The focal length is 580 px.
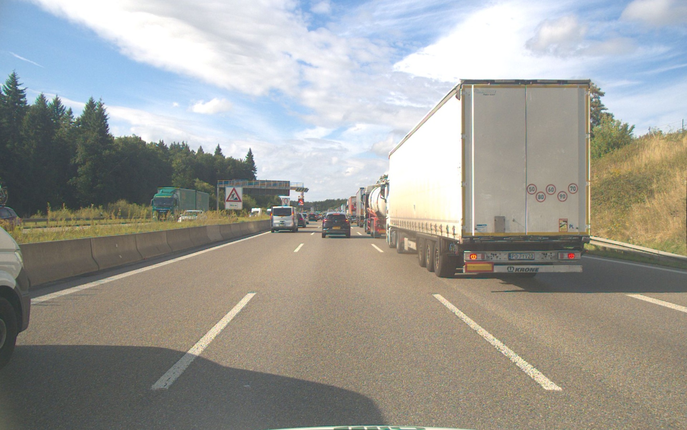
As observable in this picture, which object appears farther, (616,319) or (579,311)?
(579,311)

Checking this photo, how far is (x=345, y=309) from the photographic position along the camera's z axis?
30.5ft

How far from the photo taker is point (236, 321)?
8.24 m

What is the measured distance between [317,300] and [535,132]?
5.24 m

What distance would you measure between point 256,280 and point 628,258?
43.8ft

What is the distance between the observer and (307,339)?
7.11m

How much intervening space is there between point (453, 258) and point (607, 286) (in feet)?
11.3

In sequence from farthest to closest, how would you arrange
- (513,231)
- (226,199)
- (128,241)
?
(226,199) > (128,241) > (513,231)

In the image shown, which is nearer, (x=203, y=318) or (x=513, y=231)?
(x=203, y=318)

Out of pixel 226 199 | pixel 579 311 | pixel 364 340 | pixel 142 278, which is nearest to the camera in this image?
pixel 364 340

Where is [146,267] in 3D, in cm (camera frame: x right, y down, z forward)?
(-581, 151, 1652)

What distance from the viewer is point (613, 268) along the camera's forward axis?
53.5 feet

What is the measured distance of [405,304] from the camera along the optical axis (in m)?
9.75

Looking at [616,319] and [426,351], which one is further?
[616,319]

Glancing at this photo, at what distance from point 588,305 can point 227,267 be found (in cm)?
1016

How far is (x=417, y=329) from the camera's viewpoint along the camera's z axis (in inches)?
302

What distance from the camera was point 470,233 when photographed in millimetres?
11184

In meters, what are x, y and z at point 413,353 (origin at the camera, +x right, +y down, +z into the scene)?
(0.72, 1.51, 6.47)

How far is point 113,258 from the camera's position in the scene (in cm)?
1671

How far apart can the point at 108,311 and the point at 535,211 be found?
7.81 metres

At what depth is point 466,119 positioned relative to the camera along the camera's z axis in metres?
11.2

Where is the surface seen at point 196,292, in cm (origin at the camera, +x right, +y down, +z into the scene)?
(-292, 149, 1108)

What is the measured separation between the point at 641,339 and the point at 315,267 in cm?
1020
